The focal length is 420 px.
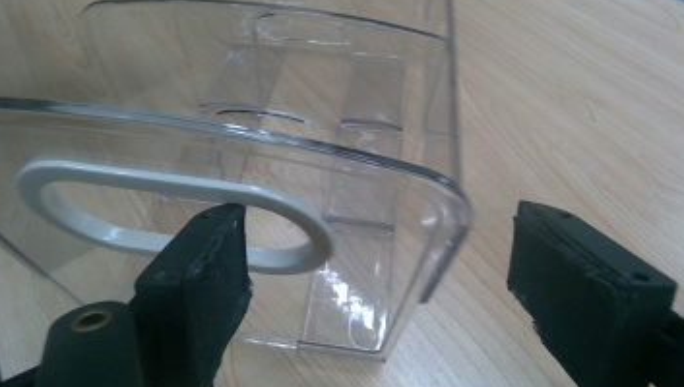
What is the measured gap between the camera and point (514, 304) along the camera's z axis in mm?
219

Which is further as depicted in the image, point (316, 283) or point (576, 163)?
point (576, 163)

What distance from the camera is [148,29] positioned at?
35.5 cm

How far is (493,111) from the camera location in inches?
12.11

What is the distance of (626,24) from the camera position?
381 mm

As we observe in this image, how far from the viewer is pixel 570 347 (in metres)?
0.077

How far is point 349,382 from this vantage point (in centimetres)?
19.4

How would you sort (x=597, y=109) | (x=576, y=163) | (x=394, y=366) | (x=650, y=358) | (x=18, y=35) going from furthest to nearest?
(x=18, y=35) > (x=597, y=109) > (x=576, y=163) > (x=394, y=366) > (x=650, y=358)

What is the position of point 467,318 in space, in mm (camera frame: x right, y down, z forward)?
(65, 64, 214)

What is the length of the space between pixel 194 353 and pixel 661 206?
0.970ft

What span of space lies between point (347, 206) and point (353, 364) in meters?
0.090

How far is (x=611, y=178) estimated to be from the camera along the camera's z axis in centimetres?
27.3

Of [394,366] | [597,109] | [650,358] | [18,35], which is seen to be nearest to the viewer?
[650,358]

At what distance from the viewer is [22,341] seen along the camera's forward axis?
201 mm

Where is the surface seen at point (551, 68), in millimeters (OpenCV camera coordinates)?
(168, -100, 339)

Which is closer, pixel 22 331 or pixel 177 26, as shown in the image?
pixel 22 331

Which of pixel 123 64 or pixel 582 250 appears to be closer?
pixel 582 250

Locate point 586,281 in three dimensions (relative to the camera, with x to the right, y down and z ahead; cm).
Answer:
(4.2, 1.5, 7.2)

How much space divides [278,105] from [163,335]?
0.862ft

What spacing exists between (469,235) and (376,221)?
55 millimetres

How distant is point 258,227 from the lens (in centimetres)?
24.4

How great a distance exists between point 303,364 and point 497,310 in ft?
0.338

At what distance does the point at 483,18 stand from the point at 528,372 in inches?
12.06
